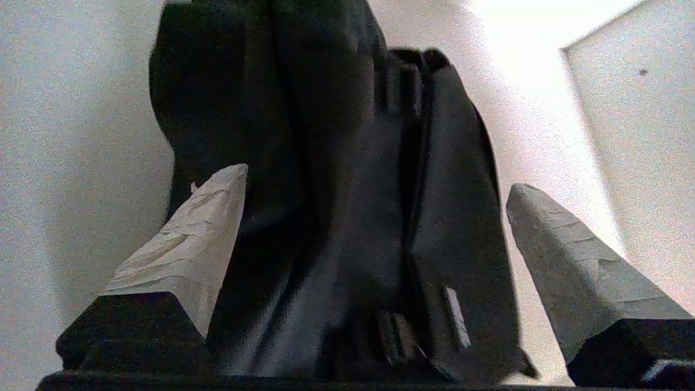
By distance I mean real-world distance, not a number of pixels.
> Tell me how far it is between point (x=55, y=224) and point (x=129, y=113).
84 millimeters
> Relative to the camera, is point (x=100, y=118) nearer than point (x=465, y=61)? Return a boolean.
true
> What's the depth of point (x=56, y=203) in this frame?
196 millimeters
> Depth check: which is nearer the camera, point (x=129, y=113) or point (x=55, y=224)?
point (x=55, y=224)
